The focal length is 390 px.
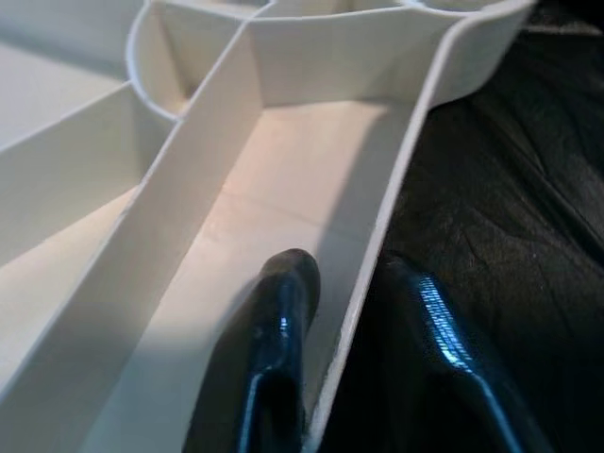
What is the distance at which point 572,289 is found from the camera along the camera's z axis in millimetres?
102

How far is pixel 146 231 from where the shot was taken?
10.5 centimetres

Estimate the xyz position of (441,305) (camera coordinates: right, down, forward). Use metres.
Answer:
(0.024, 0.014, 0.068)

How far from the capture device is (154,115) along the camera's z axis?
124 millimetres

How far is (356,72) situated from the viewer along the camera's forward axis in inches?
5.29

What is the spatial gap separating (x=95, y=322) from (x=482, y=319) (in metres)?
0.099

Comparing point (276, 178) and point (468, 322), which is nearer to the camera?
point (468, 322)

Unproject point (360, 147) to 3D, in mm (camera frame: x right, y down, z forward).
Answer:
(19, -28, 135)

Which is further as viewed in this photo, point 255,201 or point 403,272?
point 255,201

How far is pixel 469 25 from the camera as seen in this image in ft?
0.360

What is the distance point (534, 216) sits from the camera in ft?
0.370

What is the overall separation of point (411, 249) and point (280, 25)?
84 mm

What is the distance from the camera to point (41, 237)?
0.133 m

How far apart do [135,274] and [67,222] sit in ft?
0.165

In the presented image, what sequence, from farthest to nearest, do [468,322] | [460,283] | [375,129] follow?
[375,129], [460,283], [468,322]

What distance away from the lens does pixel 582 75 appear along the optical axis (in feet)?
0.456

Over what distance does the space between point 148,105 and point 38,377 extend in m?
0.082

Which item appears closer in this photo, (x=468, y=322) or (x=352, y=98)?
(x=468, y=322)

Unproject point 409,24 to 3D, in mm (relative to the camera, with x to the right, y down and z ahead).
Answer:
(31, -60, 113)

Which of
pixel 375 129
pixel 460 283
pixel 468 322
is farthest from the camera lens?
pixel 375 129

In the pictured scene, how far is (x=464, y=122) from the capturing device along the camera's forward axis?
0.134 m

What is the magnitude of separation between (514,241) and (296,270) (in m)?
0.069

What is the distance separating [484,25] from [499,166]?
0.139 feet
